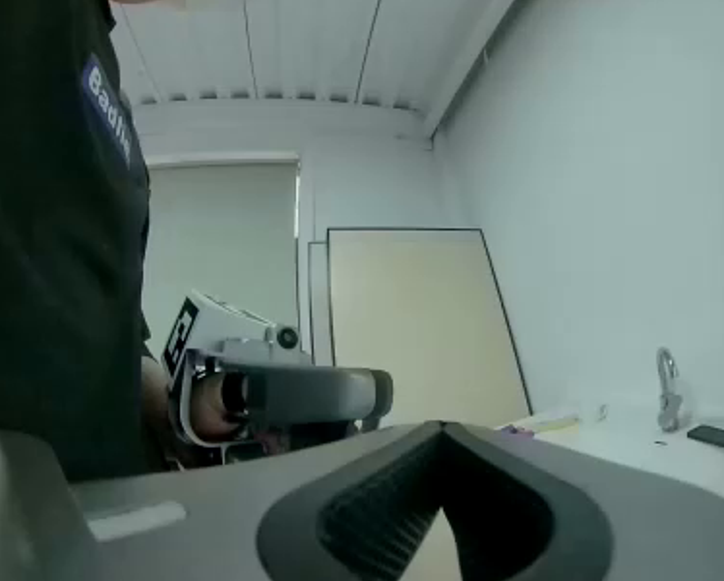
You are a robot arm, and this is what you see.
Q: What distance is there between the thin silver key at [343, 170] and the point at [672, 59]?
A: I can't see the thin silver key here.
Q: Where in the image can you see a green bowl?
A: I'd need a view that shows the green bowl, and this one doesn't.
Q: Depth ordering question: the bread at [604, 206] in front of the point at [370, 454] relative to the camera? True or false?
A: I can't see the bread here.
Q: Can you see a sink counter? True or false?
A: true
